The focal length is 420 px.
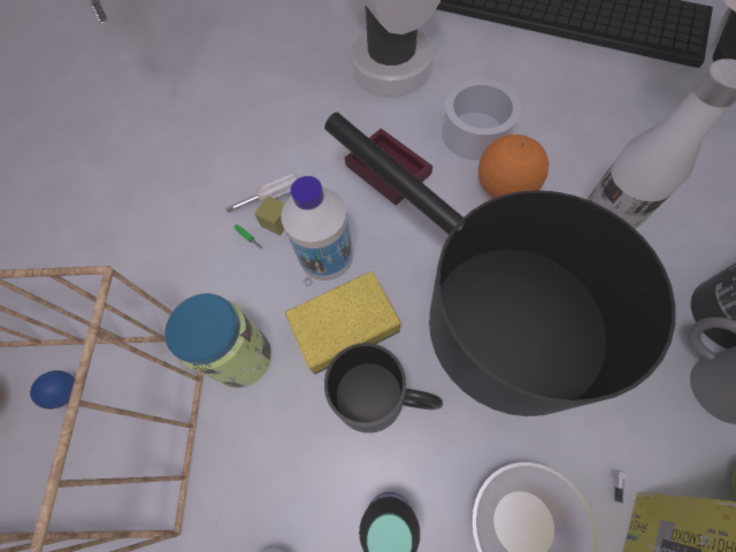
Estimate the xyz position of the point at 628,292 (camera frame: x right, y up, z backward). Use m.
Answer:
(0.257, -0.016, -0.415)

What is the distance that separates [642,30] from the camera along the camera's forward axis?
63.2 centimetres

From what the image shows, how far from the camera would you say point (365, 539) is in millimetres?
305

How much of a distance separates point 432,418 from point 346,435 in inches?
3.56

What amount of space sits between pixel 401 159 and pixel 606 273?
0.288 m

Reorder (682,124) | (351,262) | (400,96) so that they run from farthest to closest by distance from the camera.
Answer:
1. (400,96)
2. (351,262)
3. (682,124)

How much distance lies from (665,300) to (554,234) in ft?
0.417

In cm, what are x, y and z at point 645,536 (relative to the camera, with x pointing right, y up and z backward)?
(23.6, -22.1, -35.6)

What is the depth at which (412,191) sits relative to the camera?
1.324ft

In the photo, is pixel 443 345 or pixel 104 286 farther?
pixel 443 345

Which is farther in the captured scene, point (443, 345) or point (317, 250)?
point (317, 250)

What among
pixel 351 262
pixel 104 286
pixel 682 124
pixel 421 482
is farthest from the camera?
pixel 351 262

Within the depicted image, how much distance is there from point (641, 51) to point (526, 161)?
1.131 feet

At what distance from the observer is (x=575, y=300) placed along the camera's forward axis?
1.554 ft

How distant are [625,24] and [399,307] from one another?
57.0 centimetres

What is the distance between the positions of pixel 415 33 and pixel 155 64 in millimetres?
420

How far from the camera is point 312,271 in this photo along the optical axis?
48.7 centimetres

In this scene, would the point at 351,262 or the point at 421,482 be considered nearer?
the point at 421,482

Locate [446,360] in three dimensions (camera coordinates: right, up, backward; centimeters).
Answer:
(7.8, -8.4, -41.8)

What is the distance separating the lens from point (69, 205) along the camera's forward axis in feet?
1.866

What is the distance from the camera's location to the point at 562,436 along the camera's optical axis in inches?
16.53

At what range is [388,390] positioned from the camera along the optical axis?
44.3 centimetres

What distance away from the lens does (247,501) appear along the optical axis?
40.9 cm
